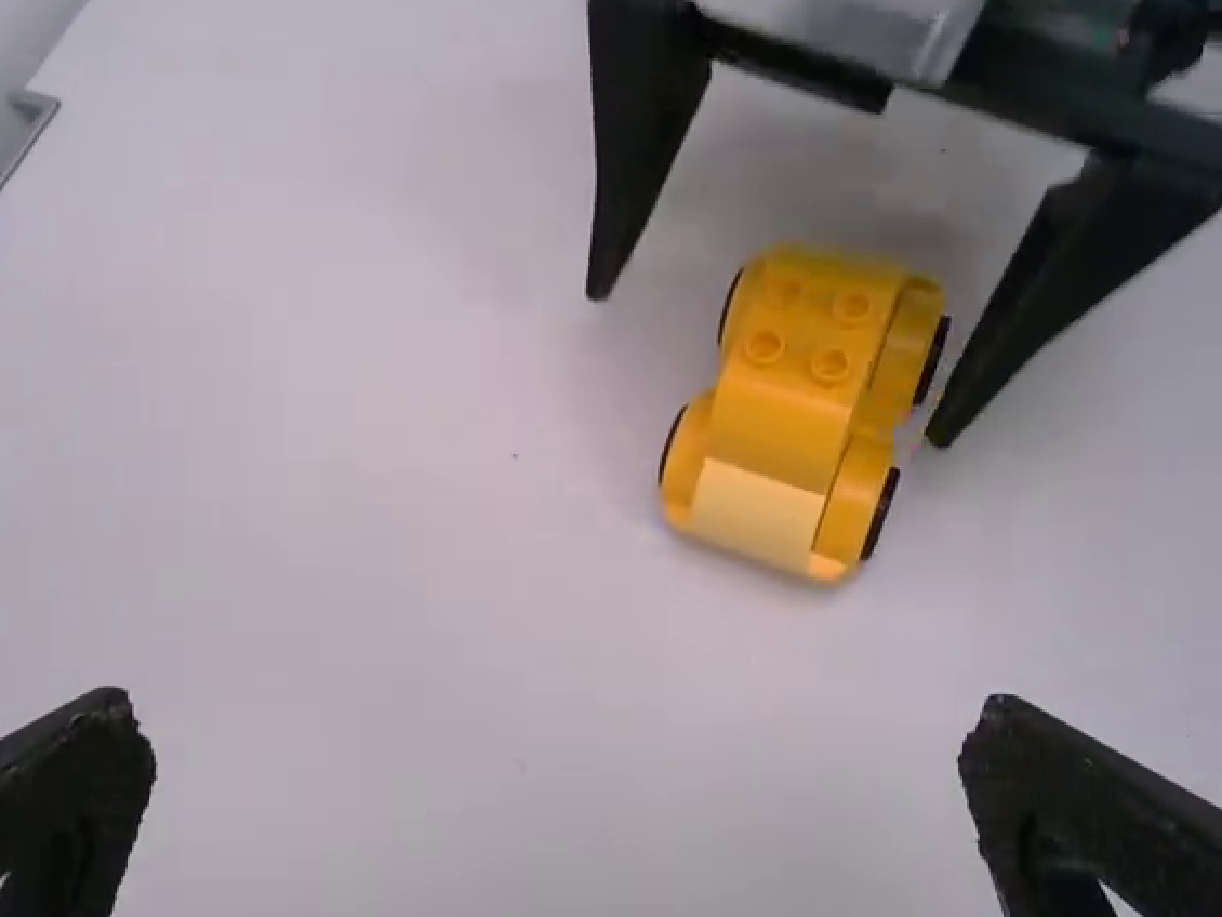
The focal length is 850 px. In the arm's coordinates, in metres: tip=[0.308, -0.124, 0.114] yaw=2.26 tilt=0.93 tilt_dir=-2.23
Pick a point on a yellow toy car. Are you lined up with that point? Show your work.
Yellow toy car: pixel (777, 463)
Where the gripper would land, going straight down: (715, 791)
Error right in the picture ~ 0.027 m
Error up in the picture ~ 0.072 m
Picture right, in the arm's axes = (cos(yaw), sin(yaw)) = (cos(2.26), sin(2.26)) = (-0.636, 0.772)
Picture up, in the arm's axes = (-sin(yaw), cos(yaw)) = (-0.772, -0.636)
Move = error right * picture right + error up * picture up = 0.027 * (-0.636, 0.772) + 0.072 * (-0.772, -0.636) = (-0.073, -0.025) m
Goal = tip + move = (0.308, -0.124) + (-0.073, -0.025) = (0.235, -0.149) m
Length of the move = sqrt((-0.073)**2 + (-0.025)**2) = 0.077 m
Lined up (within 0.02 m)? 0.077 >= 0.02, so no
